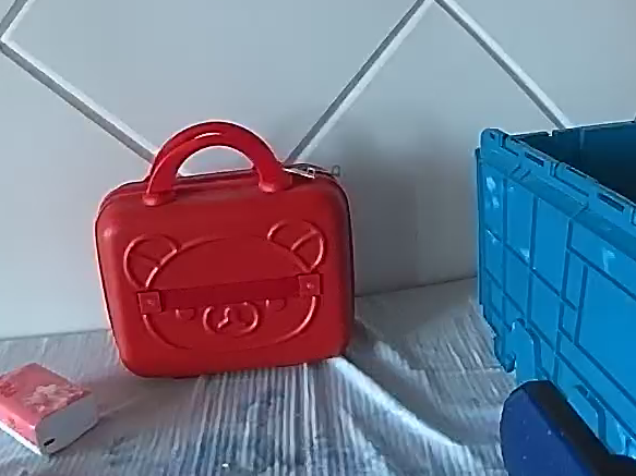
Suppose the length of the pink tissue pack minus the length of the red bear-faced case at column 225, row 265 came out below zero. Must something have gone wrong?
no

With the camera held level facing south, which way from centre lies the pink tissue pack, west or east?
east

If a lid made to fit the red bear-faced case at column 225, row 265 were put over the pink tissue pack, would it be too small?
no

